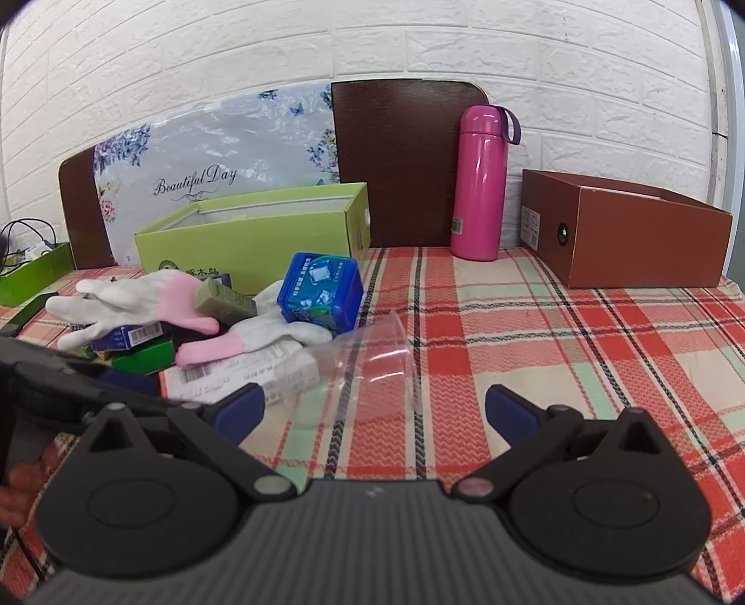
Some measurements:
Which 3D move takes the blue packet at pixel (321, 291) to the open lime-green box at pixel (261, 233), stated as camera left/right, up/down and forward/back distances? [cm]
7.5 centimeters left, then 6.2 centimeters up, then 6.7 centimeters forward

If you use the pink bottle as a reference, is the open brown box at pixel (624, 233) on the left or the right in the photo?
Right

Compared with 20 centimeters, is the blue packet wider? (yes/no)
No

